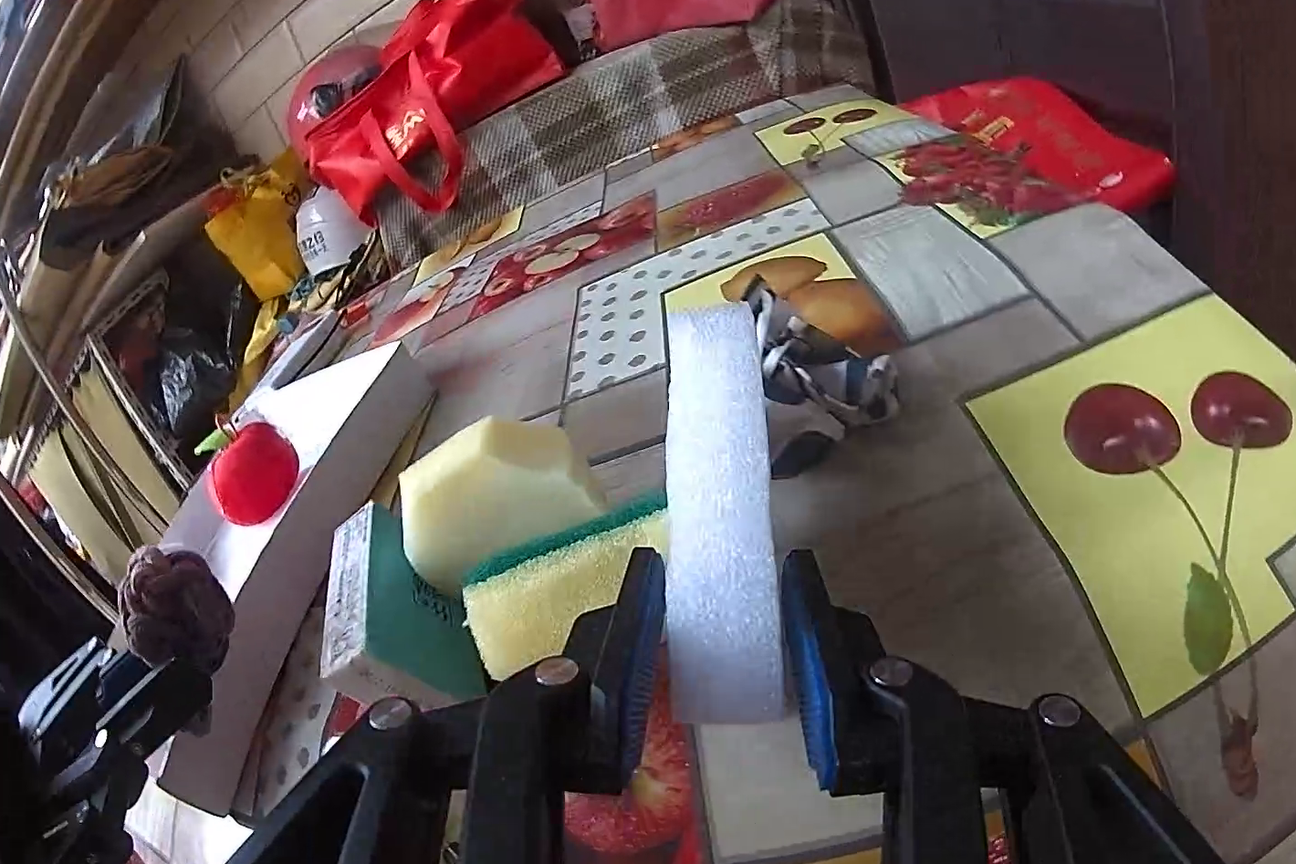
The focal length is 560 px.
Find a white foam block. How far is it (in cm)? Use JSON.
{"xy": [723, 602], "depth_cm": 10.1}
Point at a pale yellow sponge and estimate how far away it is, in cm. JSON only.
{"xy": [505, 484], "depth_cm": 15.1}
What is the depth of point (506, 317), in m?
0.38
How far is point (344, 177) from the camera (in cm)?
63.8
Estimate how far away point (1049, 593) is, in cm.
11.9
